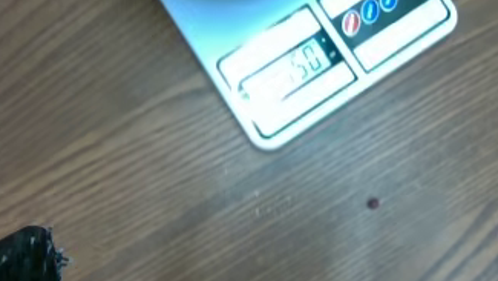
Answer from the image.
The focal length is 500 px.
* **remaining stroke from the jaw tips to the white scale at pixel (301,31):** 21.6 centimetres.
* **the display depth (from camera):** 30.3 centimetres.
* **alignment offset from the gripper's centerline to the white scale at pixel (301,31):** 0.1 centimetres to the right / 3.5 centimetres down.
